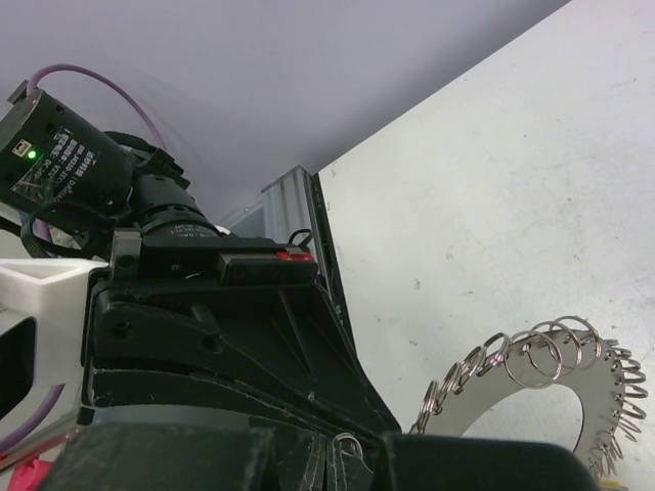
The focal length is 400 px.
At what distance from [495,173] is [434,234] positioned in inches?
3.56

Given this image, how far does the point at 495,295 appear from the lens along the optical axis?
373 mm

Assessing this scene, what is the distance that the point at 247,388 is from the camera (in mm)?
153

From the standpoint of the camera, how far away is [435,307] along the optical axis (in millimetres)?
405

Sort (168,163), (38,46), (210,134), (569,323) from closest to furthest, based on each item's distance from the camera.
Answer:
(168,163) < (569,323) < (38,46) < (210,134)

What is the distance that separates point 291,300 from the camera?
179 mm

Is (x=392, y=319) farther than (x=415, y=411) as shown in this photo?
Yes

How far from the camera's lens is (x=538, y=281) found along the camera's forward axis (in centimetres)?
35.4

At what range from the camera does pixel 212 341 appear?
0.502 feet

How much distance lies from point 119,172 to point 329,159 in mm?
465

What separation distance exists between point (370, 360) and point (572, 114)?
323mm

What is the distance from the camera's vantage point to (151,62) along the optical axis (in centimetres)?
50.4

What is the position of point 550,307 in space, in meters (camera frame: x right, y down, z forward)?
(0.191, 0.054, 0.340)

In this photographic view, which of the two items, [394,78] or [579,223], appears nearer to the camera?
[579,223]

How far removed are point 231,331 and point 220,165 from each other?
523 millimetres

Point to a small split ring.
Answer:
[346, 445]

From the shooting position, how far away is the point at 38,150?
0.186 m

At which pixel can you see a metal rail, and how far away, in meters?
[297,199], 0.599 meters

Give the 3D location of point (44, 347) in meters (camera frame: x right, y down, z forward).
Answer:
(-0.112, 0.041, 0.159)
